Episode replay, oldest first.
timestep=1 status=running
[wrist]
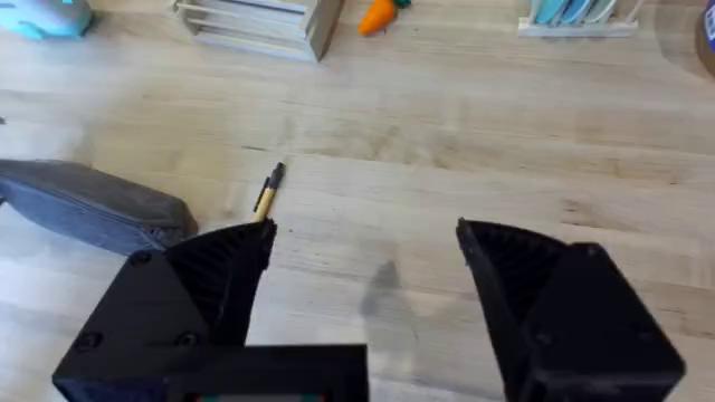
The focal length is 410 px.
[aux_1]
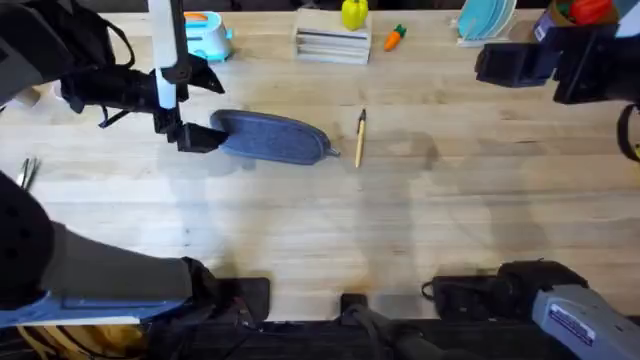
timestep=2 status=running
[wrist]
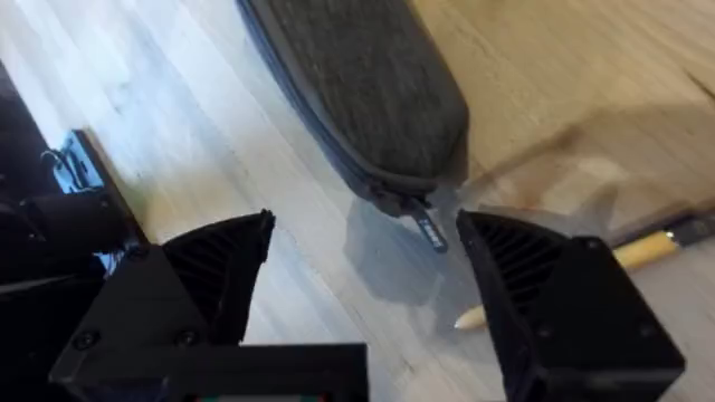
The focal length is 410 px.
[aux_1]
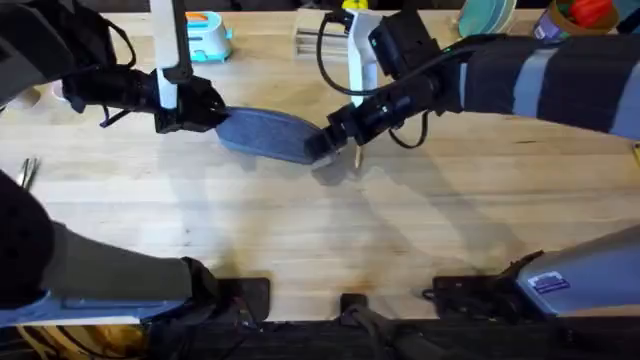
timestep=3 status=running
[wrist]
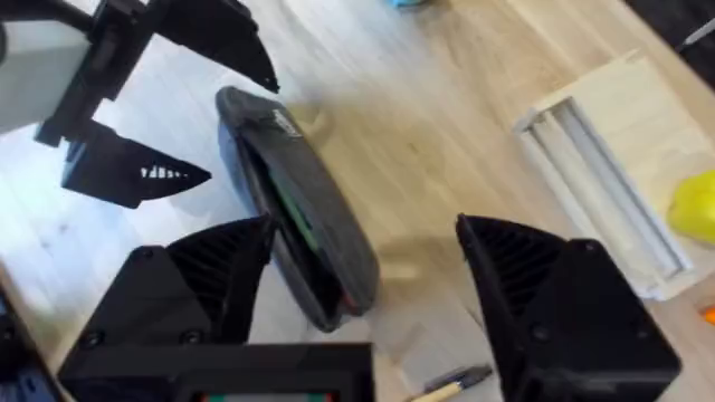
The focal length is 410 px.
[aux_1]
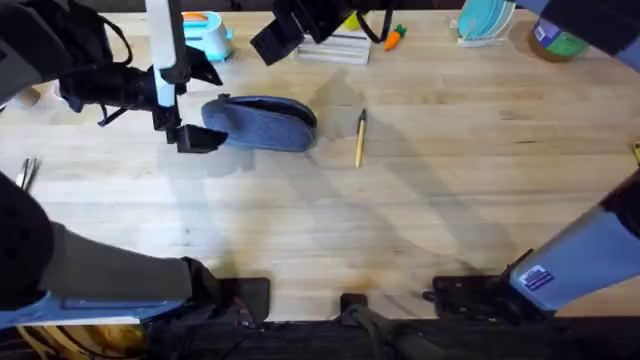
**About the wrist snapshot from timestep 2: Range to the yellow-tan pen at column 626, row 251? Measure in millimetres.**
188 mm

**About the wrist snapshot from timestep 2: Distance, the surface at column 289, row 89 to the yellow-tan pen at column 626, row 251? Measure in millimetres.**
170 mm

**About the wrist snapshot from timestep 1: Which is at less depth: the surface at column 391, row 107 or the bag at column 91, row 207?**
the bag at column 91, row 207

